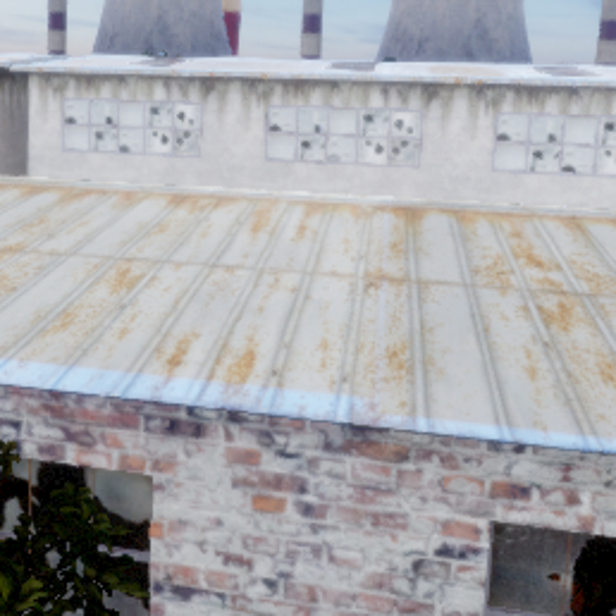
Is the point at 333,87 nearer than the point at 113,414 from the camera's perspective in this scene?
No

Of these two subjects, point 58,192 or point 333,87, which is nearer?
point 58,192

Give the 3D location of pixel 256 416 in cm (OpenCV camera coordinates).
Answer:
(-42, 80, 604)

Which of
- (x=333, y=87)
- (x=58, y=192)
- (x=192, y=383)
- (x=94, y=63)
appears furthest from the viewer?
(x=94, y=63)

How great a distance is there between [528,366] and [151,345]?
318cm

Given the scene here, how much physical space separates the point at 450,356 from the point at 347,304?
1.35 m

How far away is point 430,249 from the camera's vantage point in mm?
9493

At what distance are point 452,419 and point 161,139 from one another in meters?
41.0

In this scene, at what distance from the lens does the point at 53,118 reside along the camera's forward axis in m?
28.1

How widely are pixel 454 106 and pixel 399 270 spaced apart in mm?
19423

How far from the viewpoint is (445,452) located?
5951 millimetres

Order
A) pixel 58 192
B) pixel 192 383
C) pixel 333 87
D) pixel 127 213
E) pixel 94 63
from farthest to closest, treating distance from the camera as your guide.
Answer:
pixel 94 63, pixel 333 87, pixel 58 192, pixel 127 213, pixel 192 383

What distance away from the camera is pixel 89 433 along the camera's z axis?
20.5 ft

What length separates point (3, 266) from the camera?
27.3ft

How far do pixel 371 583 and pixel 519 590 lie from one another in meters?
7.06

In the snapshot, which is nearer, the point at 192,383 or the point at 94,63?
the point at 192,383

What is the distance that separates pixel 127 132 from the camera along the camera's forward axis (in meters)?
39.0

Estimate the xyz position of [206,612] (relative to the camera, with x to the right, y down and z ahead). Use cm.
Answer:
(-86, 241, 654)

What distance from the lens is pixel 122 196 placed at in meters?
11.3

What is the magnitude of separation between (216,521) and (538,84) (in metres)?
23.0

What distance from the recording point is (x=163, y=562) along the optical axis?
21.2 feet

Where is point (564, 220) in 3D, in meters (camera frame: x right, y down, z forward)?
(3.50, -1.27, 10.91)

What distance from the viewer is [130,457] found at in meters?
6.26
